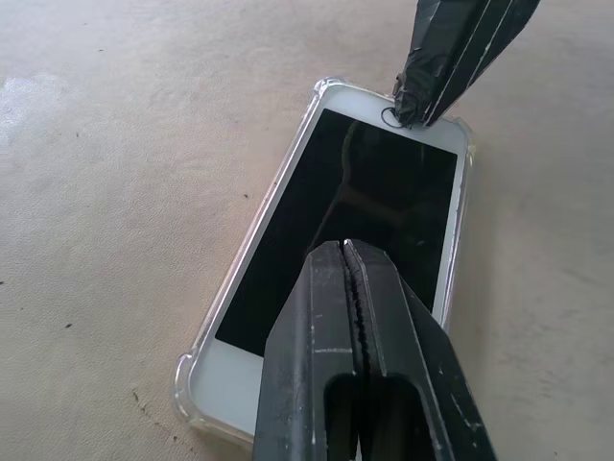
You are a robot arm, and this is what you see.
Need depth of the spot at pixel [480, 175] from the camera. 136 millimetres.
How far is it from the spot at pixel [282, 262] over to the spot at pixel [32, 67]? 119 millimetres.
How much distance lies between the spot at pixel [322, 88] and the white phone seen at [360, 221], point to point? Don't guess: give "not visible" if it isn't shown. 62 millimetres.
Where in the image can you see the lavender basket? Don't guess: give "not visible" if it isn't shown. not visible
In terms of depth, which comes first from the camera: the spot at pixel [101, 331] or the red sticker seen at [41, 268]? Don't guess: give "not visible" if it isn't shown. not visible
